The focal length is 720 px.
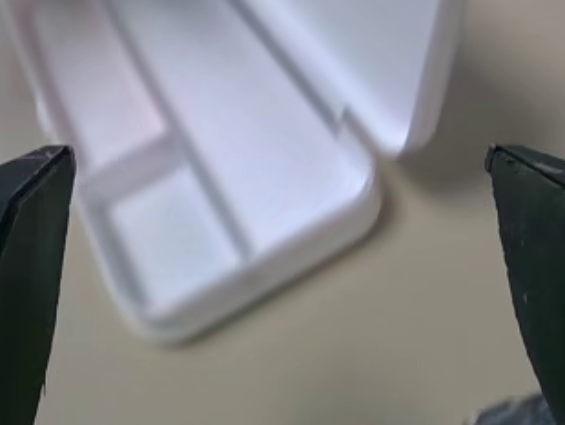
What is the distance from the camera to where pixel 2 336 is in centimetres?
8.7

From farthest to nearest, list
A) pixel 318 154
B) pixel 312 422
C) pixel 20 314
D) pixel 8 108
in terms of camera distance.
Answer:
pixel 8 108
pixel 318 154
pixel 312 422
pixel 20 314

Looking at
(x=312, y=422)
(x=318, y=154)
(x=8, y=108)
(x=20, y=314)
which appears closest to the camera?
(x=20, y=314)

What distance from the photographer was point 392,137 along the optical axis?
0.662 feet

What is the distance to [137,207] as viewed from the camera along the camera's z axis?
23.3 centimetres

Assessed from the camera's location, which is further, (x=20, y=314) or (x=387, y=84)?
(x=387, y=84)

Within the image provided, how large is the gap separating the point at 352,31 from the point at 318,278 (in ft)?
0.238

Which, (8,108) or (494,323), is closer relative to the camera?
(494,323)

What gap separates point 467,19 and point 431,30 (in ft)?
0.294

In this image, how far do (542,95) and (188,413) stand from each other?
142 millimetres

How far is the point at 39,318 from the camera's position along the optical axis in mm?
103

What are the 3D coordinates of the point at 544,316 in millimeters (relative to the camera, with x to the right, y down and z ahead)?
(36, 14, 105)

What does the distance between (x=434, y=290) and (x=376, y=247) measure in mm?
21

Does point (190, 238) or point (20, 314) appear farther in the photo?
point (190, 238)

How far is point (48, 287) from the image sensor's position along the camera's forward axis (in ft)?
0.351

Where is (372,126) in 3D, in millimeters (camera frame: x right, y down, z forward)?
(26, -25, 211)

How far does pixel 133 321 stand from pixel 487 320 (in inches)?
3.87

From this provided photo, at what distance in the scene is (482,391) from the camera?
0.611ft

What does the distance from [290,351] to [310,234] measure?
3.3cm

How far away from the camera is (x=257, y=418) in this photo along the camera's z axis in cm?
19.5

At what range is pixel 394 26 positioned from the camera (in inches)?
7.32

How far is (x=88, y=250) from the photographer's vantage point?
0.236m

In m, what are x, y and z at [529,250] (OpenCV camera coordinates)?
(0.036, 0.005, 0.109)
